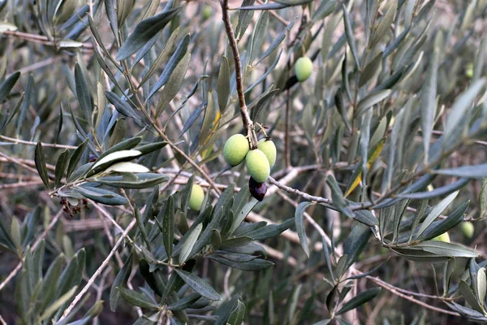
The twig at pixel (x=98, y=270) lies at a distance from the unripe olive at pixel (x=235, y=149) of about 4.6 inches.
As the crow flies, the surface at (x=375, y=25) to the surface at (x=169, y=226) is 9.0 inches.
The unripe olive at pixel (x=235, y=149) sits 18.0 inches from the camera.
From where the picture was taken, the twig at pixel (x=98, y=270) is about 17.5 inches away.
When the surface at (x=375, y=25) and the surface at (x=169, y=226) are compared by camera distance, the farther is the surface at (x=375, y=25).
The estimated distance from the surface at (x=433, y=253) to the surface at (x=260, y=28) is 7.7 inches.
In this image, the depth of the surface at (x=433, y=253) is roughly 18.3 inches.
